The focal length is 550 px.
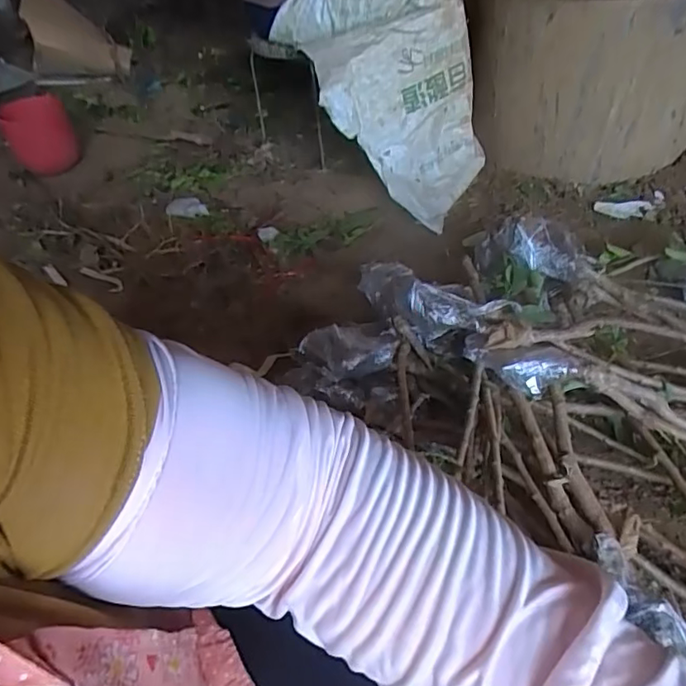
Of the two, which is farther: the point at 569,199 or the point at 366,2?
the point at 569,199

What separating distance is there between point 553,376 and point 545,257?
27.7cm

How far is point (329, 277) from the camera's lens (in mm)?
1218

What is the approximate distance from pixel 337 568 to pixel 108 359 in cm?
13.5

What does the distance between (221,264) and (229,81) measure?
1072mm

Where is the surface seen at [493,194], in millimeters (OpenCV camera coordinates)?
(373, -369, 1359)

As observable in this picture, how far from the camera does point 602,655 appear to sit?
0.676 feet

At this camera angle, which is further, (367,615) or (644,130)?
(644,130)

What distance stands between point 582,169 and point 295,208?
0.729 m

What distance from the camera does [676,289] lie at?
1.011m

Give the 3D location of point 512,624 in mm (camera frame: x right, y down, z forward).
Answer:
(68, 112, 220)

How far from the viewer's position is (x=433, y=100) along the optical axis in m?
1.243

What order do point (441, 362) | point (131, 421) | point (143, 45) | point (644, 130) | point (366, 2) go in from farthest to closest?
point (143, 45) → point (644, 130) → point (366, 2) → point (441, 362) → point (131, 421)

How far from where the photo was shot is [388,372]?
2.931 feet

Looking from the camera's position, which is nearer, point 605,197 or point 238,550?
point 238,550

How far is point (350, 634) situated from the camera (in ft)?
0.810

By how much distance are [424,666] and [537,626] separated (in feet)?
0.162

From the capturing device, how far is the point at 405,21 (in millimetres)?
1115

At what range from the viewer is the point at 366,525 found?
0.245 m

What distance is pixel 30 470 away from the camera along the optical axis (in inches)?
6.63

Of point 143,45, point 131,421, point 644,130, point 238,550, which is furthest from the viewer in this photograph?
point 143,45

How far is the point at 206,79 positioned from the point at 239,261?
1212 mm

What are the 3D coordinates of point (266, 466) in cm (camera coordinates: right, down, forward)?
(-3.2, 5.2, 23.3)
